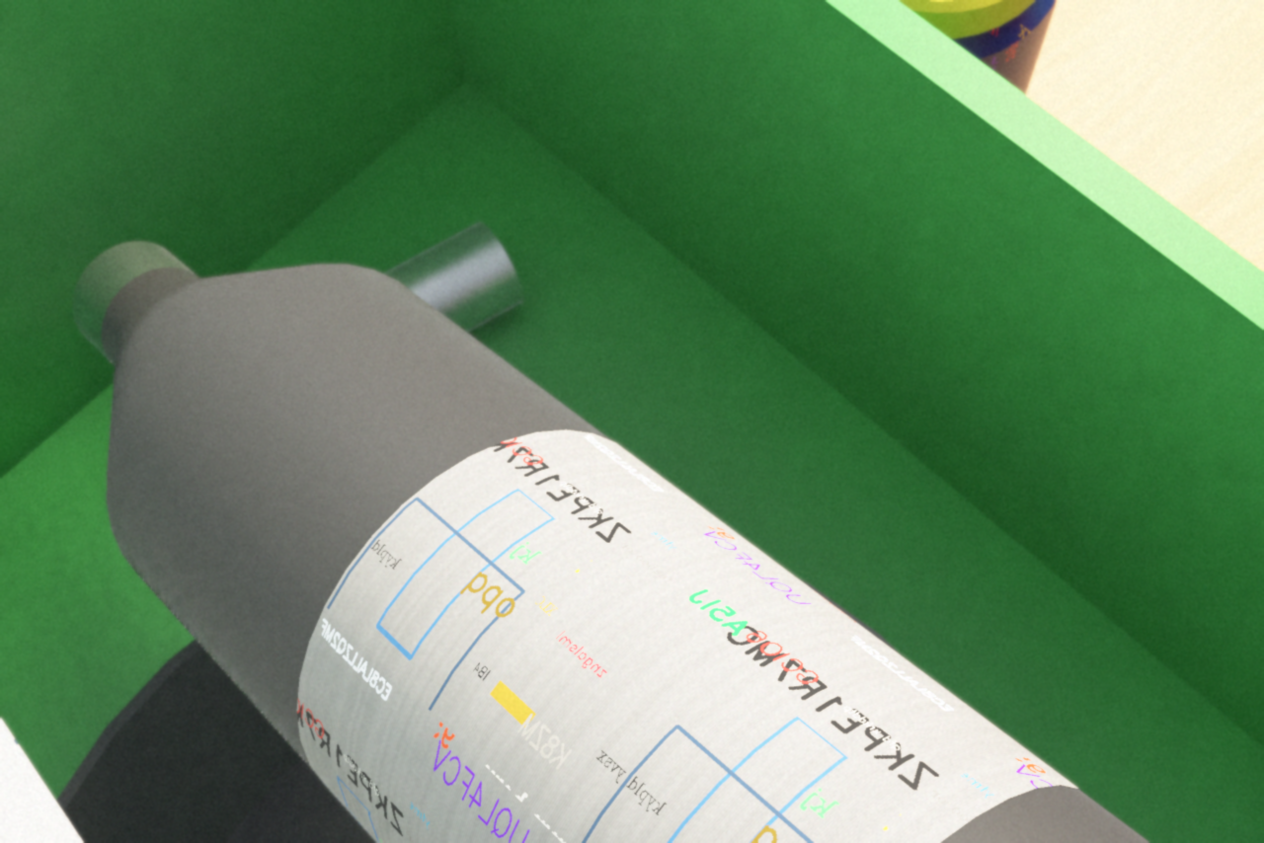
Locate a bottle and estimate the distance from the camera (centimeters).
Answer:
(504,592), 29.4 centimeters

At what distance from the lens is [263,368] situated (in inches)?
13.59

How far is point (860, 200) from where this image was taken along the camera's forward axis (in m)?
0.419

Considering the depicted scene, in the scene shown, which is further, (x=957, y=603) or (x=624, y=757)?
(x=957, y=603)

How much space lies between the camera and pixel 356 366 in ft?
1.119

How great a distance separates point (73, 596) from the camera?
0.494 m

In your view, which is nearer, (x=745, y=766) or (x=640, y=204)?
(x=745, y=766)

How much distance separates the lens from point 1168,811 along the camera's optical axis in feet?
1.524

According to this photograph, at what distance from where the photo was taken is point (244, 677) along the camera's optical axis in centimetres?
33.8

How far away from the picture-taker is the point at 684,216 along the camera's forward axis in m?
0.506

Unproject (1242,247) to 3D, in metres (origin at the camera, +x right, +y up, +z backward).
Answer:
(0.187, 0.054, -0.534)

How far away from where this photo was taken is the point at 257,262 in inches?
21.08

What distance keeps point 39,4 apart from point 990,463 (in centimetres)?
26.5

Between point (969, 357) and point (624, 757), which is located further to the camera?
point (969, 357)

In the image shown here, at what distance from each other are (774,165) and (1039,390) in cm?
8.7

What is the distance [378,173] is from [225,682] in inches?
7.42

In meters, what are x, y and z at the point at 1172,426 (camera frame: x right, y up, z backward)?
(0.120, -0.001, -0.387)

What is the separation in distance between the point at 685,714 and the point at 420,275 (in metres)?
0.258
